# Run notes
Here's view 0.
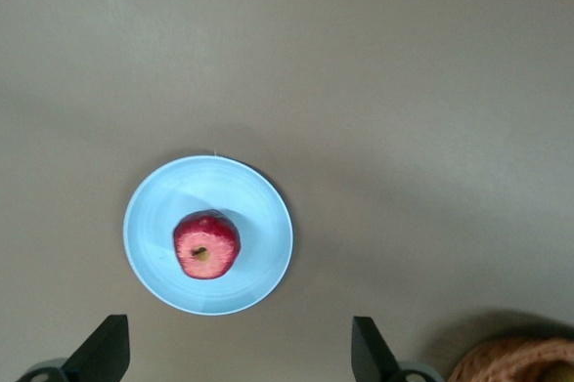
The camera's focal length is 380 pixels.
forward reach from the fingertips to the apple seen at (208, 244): 0.22 m
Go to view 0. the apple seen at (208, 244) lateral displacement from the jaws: left by 0.05 m
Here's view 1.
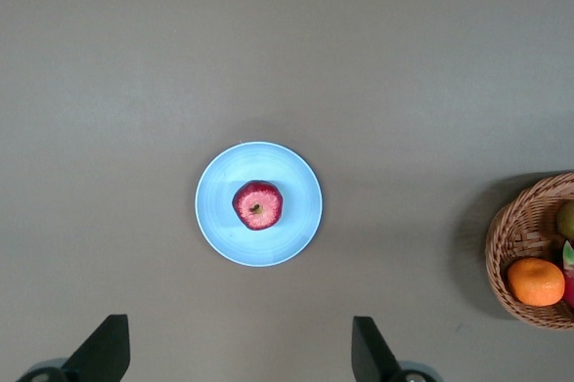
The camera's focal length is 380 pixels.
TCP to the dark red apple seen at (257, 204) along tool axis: 0.37 m
